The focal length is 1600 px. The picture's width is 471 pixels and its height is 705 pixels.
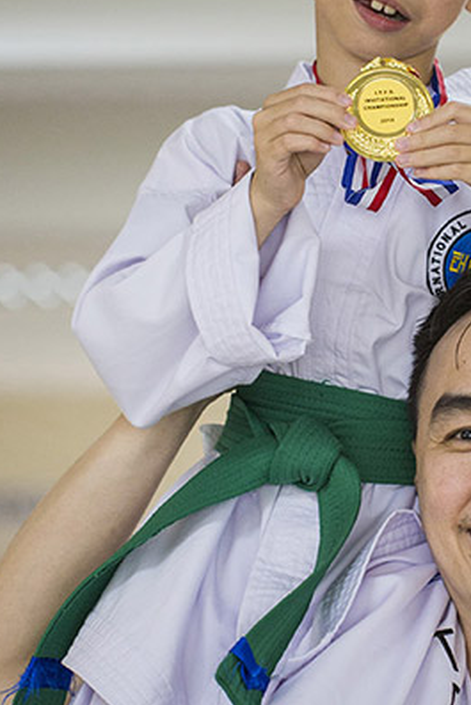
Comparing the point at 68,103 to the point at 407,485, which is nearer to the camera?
the point at 407,485

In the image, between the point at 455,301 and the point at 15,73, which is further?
the point at 15,73

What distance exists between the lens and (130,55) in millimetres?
4859

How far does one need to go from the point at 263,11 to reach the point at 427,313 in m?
3.09

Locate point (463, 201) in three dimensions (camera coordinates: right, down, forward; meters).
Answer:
(0.25, -0.17, 1.74)

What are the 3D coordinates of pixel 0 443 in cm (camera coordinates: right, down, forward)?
(-170, 66, 1177)

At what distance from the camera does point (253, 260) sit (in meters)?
1.52

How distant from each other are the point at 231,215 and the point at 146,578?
1.22 ft

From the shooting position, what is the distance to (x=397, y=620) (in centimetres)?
161

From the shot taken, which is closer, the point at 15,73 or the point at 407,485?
the point at 407,485

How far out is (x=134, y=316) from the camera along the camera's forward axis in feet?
5.16

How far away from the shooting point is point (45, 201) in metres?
6.63

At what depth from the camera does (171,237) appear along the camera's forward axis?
1.64m

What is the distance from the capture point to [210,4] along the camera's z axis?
15.3 ft

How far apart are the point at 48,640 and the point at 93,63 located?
3538mm

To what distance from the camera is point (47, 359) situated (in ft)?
35.3

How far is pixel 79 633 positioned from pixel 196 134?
21.2 inches

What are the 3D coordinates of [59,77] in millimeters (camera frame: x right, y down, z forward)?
(-549, -863, 5063)

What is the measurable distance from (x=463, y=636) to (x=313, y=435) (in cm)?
29

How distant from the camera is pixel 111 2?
4659mm

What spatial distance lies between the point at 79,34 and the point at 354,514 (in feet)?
11.1
